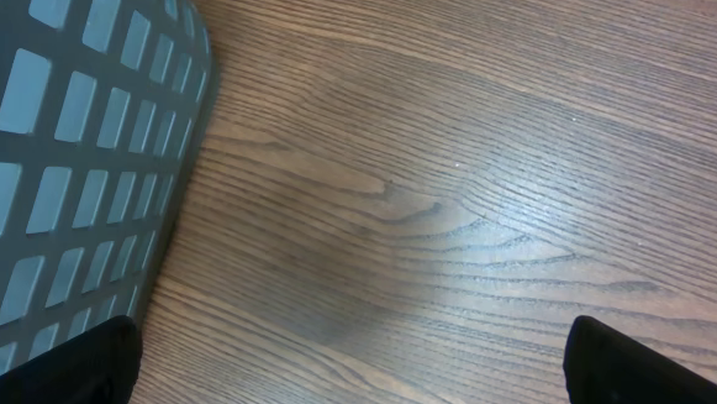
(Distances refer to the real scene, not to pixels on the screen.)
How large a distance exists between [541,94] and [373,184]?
128 millimetres

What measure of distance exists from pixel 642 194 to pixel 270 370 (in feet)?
0.92

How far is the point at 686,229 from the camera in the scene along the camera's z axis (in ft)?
0.87

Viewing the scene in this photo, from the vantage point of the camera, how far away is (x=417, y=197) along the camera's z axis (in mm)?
278

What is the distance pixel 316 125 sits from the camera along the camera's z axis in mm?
284

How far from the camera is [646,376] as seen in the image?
6.9 cm

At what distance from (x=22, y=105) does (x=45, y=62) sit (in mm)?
16

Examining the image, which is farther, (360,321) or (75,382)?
(360,321)

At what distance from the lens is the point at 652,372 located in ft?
0.22

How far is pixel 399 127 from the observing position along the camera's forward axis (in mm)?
280

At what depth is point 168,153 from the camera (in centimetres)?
22.9

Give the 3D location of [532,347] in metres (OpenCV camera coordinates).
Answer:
(0.116, 0.098, 0.272)

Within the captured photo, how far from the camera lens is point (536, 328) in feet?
0.89

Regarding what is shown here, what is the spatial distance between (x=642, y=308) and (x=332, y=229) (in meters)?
0.21

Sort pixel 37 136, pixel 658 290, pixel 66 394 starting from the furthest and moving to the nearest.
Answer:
pixel 658 290
pixel 37 136
pixel 66 394

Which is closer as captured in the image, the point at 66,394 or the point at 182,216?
the point at 66,394

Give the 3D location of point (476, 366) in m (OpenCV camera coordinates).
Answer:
(0.080, 0.111, 0.275)

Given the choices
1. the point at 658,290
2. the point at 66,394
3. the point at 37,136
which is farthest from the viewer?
the point at 658,290

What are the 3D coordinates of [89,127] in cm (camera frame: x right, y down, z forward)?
(-10.8, -3.0, 15.6)

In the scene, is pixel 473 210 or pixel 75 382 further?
pixel 473 210

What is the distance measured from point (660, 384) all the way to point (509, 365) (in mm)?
228

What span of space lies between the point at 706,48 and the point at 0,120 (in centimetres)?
37.3

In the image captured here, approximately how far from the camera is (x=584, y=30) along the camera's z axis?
27.0 centimetres
